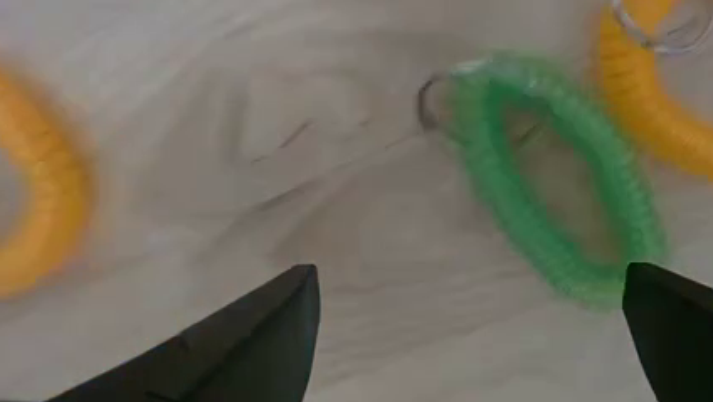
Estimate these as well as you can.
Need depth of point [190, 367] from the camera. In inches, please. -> 3 in.
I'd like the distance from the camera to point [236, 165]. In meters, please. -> It's about 0.11 m away.
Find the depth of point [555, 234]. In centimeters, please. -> 11 cm or so.
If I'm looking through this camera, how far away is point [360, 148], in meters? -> The camera is 0.11 m from point [360, 148].
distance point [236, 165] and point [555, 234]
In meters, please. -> They're about 0.07 m apart.
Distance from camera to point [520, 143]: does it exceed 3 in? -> Yes
